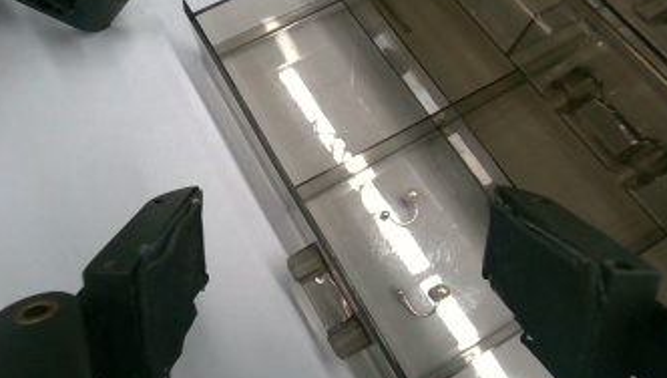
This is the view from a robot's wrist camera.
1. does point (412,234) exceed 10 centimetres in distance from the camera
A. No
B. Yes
B
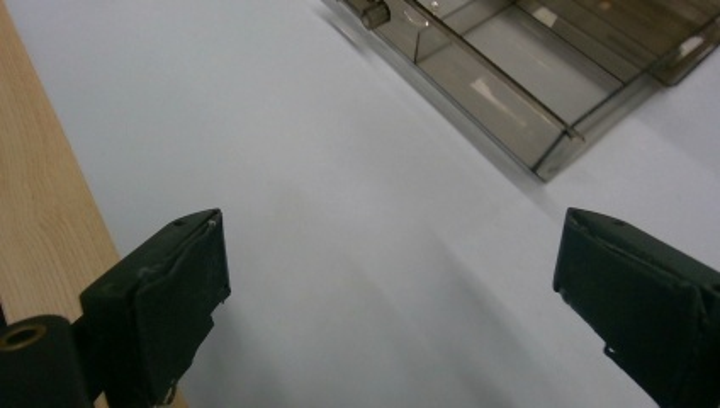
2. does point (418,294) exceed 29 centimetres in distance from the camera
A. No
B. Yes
A
